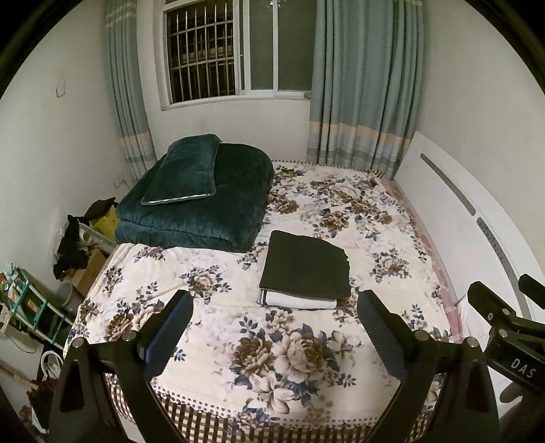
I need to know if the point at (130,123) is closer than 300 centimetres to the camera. yes
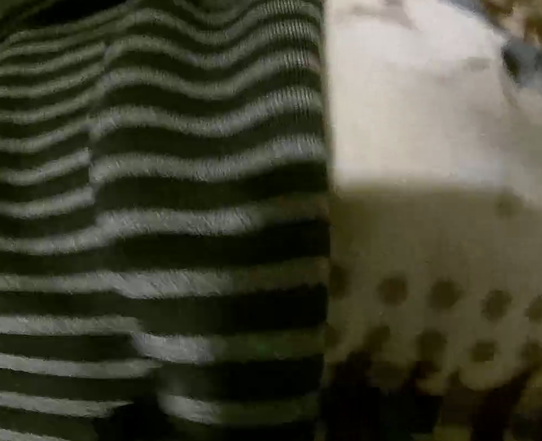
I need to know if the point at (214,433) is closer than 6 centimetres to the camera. no
